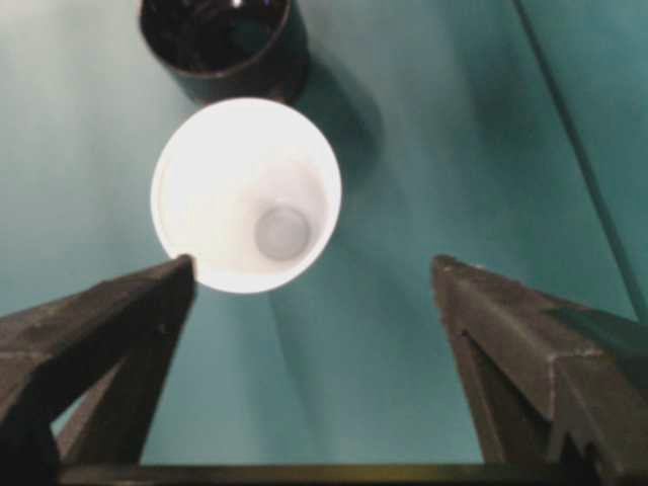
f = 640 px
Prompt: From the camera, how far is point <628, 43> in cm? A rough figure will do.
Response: about 32 centimeters

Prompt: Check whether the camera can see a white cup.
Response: yes

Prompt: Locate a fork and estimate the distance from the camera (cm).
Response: fork not visible

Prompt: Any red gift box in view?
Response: no

